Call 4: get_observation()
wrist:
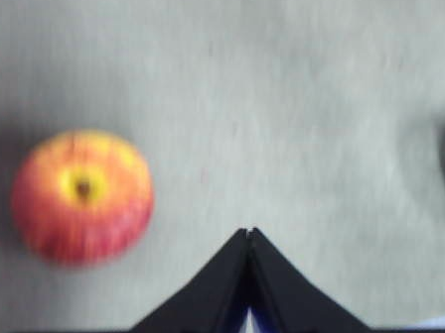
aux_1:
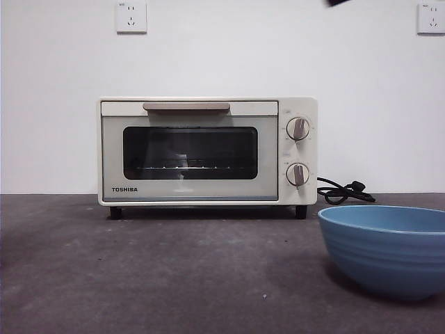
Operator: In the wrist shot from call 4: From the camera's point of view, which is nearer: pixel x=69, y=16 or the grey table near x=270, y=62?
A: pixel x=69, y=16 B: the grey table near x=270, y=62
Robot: A
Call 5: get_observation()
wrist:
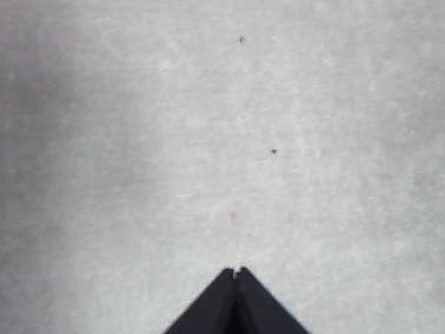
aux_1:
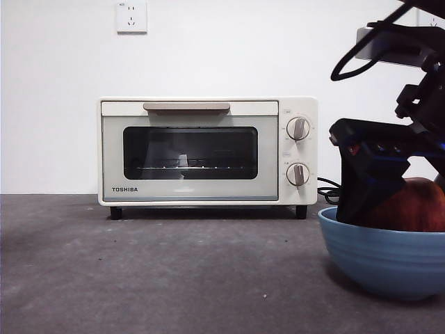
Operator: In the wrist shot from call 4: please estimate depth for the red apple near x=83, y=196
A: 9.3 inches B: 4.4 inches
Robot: A
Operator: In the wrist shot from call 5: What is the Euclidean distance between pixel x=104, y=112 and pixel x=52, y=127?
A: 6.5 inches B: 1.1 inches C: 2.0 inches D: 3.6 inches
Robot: B
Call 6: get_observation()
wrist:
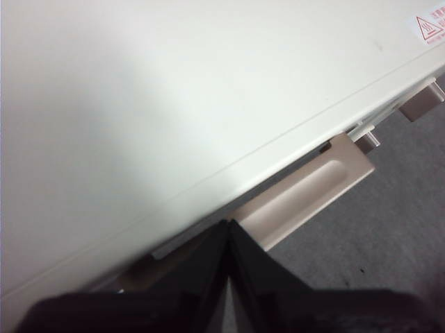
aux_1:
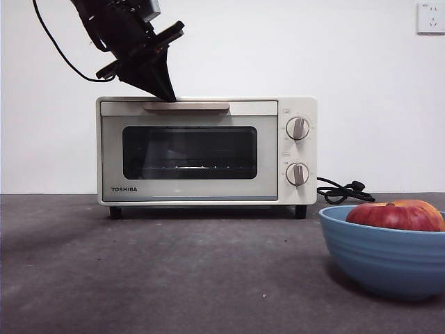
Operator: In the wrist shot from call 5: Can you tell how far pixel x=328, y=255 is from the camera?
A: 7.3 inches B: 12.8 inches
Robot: B
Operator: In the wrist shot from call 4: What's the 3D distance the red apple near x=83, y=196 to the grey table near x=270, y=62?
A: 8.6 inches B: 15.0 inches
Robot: A
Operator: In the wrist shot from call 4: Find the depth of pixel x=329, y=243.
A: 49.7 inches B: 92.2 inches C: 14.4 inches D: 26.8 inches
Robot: C
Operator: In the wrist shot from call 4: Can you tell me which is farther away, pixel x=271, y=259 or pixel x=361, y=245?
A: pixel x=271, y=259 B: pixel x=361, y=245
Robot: B
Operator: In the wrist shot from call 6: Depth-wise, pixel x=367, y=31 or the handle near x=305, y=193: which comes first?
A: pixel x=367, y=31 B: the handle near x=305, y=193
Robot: B
